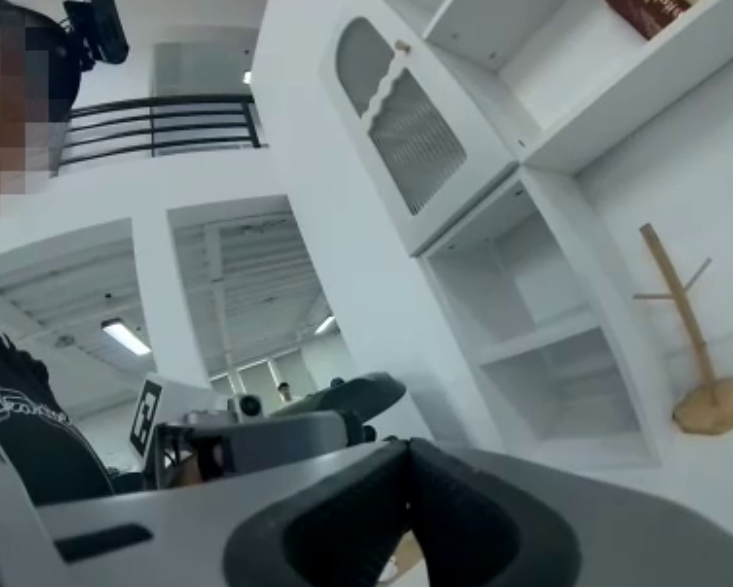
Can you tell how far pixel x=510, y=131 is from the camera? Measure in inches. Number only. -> 16.0
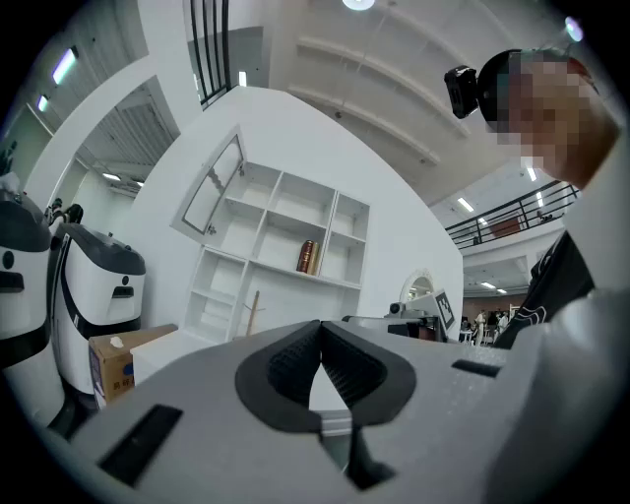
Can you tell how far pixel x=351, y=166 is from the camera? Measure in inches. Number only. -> 55.9
